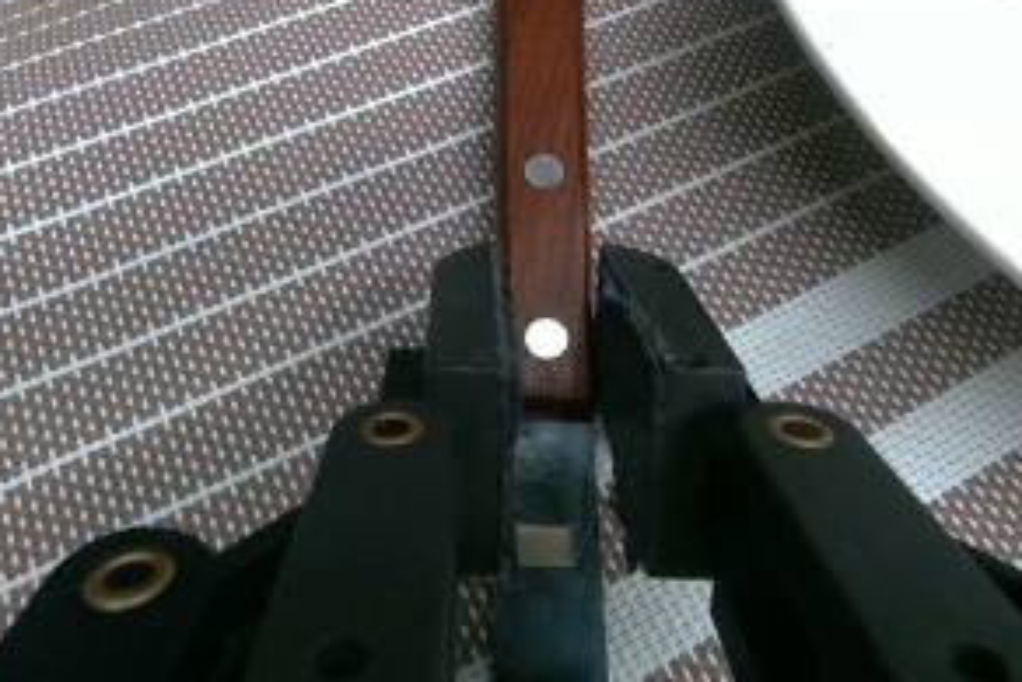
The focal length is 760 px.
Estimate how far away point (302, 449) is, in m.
0.106
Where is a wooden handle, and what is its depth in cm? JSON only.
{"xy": [540, 15], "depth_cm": 11.8}
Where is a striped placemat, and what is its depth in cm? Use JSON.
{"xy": [180, 120], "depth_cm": 12.9}
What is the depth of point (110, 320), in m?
0.113
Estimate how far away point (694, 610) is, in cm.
9.4
